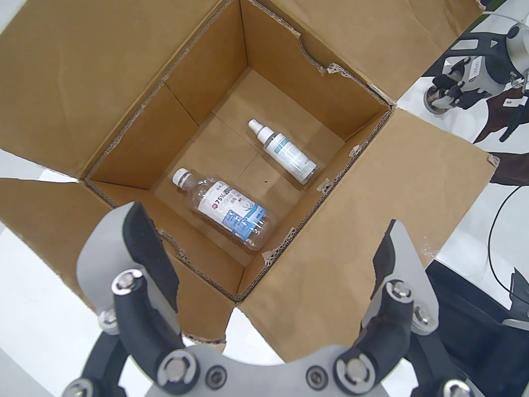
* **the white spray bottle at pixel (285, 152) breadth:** 0.04 m
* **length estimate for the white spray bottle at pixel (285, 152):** 0.14 m
